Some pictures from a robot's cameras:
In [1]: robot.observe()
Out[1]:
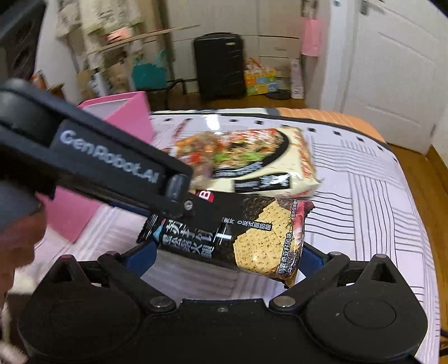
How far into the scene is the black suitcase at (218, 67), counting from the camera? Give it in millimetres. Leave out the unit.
1306
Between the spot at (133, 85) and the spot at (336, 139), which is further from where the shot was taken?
spot at (133, 85)
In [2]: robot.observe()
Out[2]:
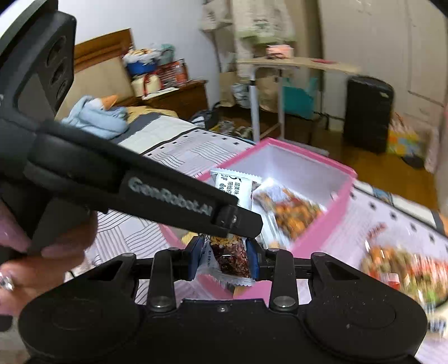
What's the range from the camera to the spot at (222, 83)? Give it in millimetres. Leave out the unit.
1685
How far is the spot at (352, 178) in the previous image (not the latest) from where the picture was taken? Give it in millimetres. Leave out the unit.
283
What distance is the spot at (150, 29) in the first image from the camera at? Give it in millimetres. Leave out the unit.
1260
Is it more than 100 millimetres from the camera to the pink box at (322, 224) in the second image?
yes
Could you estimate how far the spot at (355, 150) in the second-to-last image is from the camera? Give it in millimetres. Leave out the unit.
327
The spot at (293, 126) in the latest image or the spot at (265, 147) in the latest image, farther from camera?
spot at (293, 126) in the latest image
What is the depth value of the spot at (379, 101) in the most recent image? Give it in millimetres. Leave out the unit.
968
